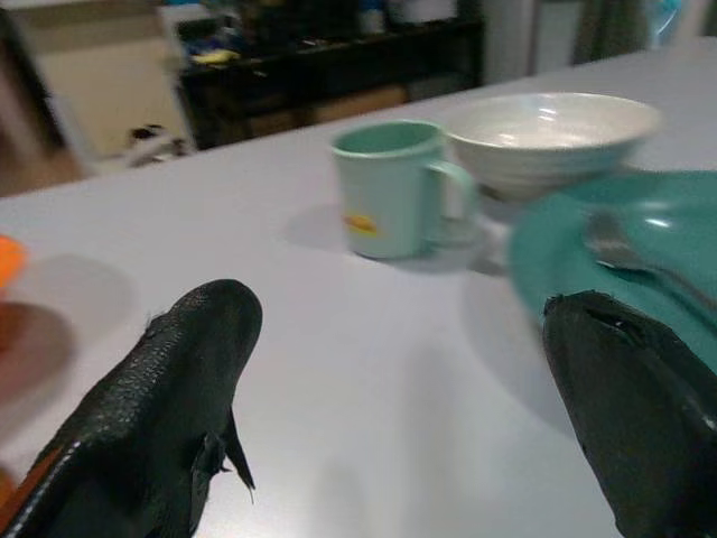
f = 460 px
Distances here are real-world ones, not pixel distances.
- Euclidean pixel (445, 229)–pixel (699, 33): 132.9 cm.
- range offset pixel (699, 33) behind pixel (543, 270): 93.9 cm.
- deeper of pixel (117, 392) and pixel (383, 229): Pixel (383, 229).
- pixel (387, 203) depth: 30.2 cm.
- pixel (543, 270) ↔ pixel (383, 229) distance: 11.1 cm.
